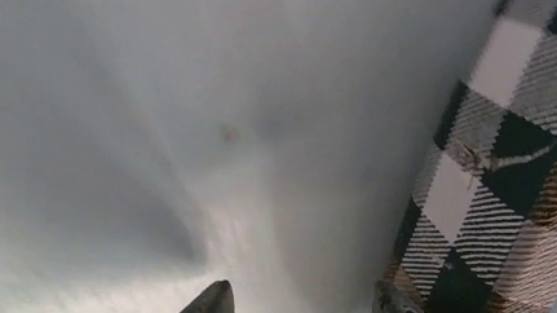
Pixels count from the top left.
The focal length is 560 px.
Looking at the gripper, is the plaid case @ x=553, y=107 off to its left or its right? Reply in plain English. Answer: The plaid case @ x=553, y=107 is positioned to the gripper's right.
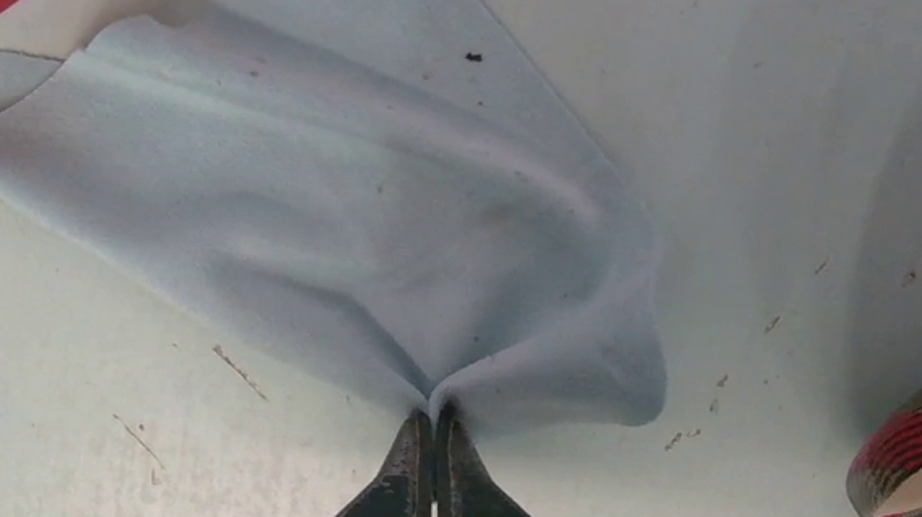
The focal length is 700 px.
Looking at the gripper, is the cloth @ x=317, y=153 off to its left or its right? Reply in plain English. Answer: The cloth @ x=317, y=153 is positioned to the gripper's left.
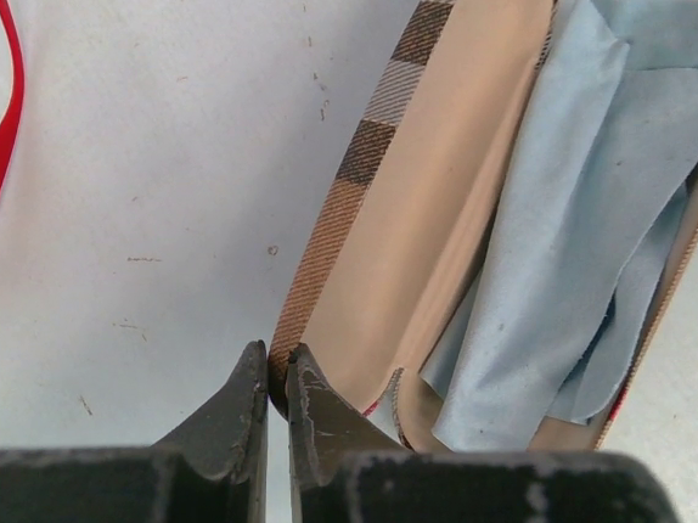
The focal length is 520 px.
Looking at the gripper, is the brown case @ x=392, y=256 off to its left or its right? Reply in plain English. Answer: The brown case @ x=392, y=256 is positioned to the gripper's right.
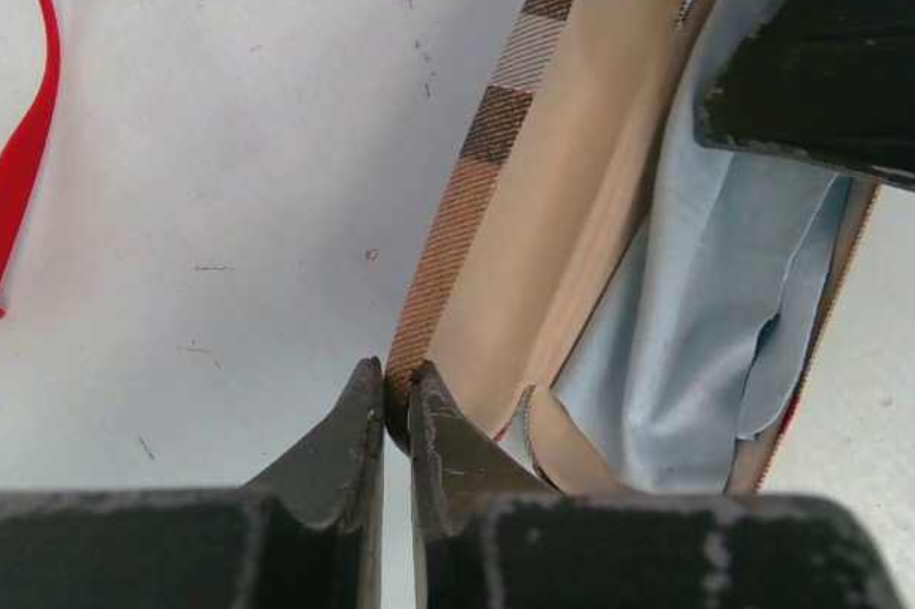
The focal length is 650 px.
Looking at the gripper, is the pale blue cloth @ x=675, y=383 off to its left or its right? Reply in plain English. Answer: The pale blue cloth @ x=675, y=383 is positioned to the gripper's right.
